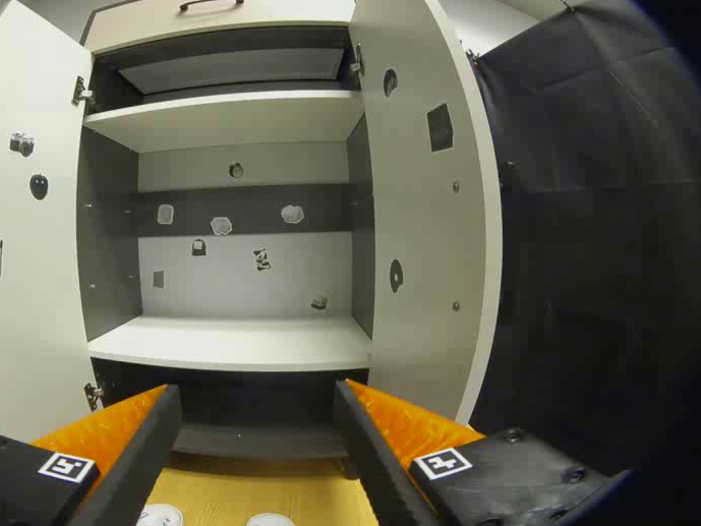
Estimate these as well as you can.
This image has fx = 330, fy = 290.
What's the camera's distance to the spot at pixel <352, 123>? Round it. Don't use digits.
twenty-three inches
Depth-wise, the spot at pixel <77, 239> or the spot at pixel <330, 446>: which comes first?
the spot at pixel <77, 239>
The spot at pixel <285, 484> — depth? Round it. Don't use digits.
nineteen inches
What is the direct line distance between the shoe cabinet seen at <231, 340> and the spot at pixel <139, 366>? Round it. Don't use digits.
twelve inches
